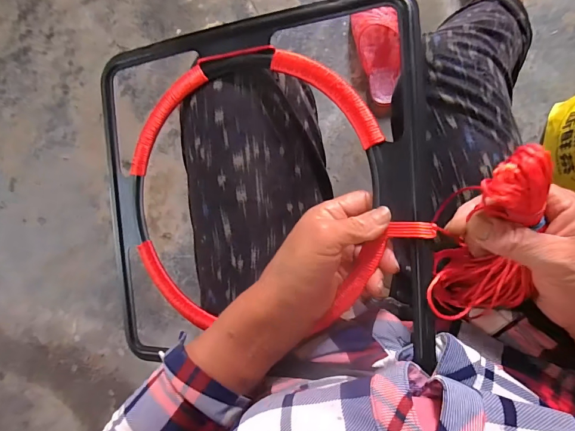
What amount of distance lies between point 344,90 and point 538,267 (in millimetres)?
199

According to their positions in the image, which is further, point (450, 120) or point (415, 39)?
point (450, 120)

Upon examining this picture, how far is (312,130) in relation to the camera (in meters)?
0.400

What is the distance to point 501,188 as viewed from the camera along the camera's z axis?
22.7 centimetres

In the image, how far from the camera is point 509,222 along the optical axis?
23.8 centimetres

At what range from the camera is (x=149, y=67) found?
2.843ft

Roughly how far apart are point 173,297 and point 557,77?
0.795 meters

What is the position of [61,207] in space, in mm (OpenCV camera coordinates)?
(-556, -15, 909)

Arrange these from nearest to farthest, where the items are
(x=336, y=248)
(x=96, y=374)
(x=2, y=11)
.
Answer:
1. (x=336, y=248)
2. (x=96, y=374)
3. (x=2, y=11)

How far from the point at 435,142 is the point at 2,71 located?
110.7 cm

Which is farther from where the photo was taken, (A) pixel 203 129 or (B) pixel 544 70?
(B) pixel 544 70

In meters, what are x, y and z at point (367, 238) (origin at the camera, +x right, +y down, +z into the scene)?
(0.063, 0.019, 0.270)

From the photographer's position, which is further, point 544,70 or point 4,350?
point 4,350

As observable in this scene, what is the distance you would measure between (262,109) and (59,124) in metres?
0.761

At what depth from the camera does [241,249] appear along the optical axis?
34.0 cm

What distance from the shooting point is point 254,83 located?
0.350 meters

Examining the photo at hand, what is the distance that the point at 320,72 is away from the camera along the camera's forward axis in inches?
12.25

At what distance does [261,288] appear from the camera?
10.89 inches

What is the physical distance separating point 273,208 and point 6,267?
0.929m

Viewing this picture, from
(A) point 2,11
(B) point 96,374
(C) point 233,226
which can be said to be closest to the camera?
(C) point 233,226

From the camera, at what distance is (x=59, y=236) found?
3.011ft

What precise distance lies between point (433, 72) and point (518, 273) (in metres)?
0.216

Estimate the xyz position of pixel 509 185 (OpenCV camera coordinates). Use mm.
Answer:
(145, -19, 224)
